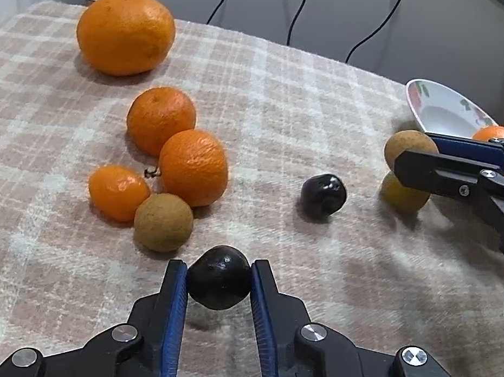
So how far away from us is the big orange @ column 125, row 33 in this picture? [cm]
19.8 cm
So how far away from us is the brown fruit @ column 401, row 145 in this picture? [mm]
149 mm
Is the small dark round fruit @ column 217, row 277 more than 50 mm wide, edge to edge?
No
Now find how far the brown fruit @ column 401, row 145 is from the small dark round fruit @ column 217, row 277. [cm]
11.3 cm
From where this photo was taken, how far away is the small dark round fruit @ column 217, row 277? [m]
0.108 m
